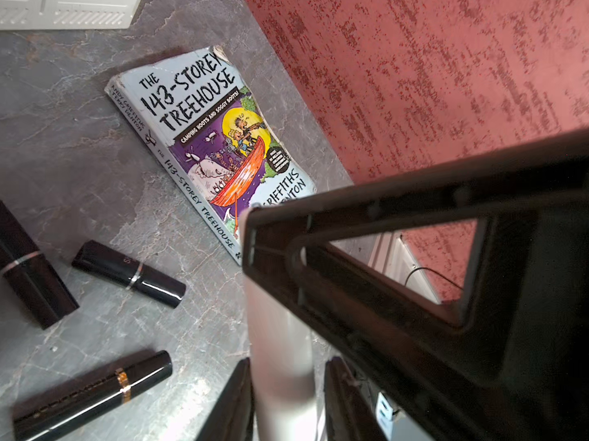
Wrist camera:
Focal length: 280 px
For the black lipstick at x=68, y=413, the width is 1.8 centimeters.
